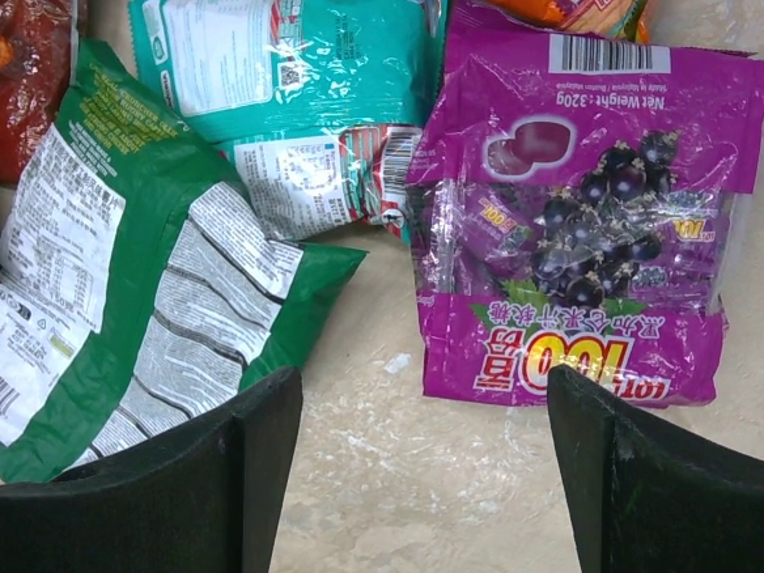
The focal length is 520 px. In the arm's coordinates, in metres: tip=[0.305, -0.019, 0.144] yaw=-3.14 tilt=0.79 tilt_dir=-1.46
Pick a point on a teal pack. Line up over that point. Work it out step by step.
Teal pack: pixel (312, 92)
Where the gripper would land: (444, 338)
Gap right in the picture: about -0.064 m
Gap up in the picture: about 0.113 m
Picture right, in the arm's axes = (cos(yaw), sin(yaw)) = (cos(-3.14), sin(-3.14)) = (-1.000, -0.002)
Picture up, in the arm's axes = (-sin(yaw), cos(yaw)) = (0.002, -1.000)
Move = gap right * picture right + gap up * picture up = -0.064 * (-1.000, -0.002) + 0.113 * (0.002, -1.000) = (0.064, -0.113) m
Goal = tip + move = (0.305, -0.019) + (0.064, -0.113) = (0.369, -0.132) m
Length of the move = sqrt(0.064^2 + (-0.113)^2) = 0.130 m
Lined up before moving (within 0.02 m)? 0.130 >= 0.02, so no
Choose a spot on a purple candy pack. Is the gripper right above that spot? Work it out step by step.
Purple candy pack: pixel (582, 177)
Where the gripper would land: (444, 338)
Gap right in the picture: about 0.058 m
Gap up in the picture: about 0.068 m
Picture right, in the arm's axes = (cos(yaw), sin(yaw)) = (cos(-3.14), sin(-3.14)) = (-1.000, -0.002)
Picture up, in the arm's axes = (-sin(yaw), cos(yaw)) = (0.002, -1.000)
Move = gap right * picture right + gap up * picture up = 0.058 * (-1.000, -0.002) + 0.068 * (0.002, -1.000) = (-0.058, -0.068) m
Goal = tip + move = (0.305, -0.019) + (-0.058, -0.068) = (0.247, -0.087) m
Length of the move = sqrt((-0.058)^2 + (-0.068)^2) = 0.089 m
Lined up (within 0.02 m)? 0.089 >= 0.02, so no
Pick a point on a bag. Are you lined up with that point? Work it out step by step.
Bag: pixel (152, 301)
Where the gripper would land: (444, 338)
Gap right in the picture: about -0.151 m
Gap up in the picture: about 0.014 m
Picture right, in the arm's axes = (cos(yaw), sin(yaw)) = (cos(-3.14), sin(-3.14)) = (-1.000, -0.002)
Picture up, in the arm's axes = (-sin(yaw), cos(yaw)) = (0.002, -1.000)
Move = gap right * picture right + gap up * picture up = -0.151 * (-1.000, -0.002) + 0.014 * (0.002, -1.000) = (0.151, -0.014) m
Goal = tip + move = (0.305, -0.019) + (0.151, -0.014) = (0.456, -0.033) m
Length of the move = sqrt(0.151^2 + (-0.014)^2) = 0.152 m
Lined up (within 0.02 m)? 0.152 >= 0.02, so no
